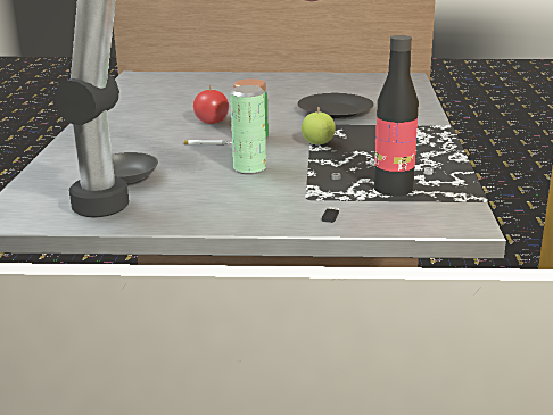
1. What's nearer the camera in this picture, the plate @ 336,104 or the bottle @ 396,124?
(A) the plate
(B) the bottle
B
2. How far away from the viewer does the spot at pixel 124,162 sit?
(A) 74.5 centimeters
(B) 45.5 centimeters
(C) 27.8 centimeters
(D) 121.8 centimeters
D
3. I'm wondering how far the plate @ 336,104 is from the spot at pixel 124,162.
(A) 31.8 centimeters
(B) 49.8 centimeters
B
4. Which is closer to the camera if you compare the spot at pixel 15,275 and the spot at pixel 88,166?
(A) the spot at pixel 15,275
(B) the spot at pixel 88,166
A
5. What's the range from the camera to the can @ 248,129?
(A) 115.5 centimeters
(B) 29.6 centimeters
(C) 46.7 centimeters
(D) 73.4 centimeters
A
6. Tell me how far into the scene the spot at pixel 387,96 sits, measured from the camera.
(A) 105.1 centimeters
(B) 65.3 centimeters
A
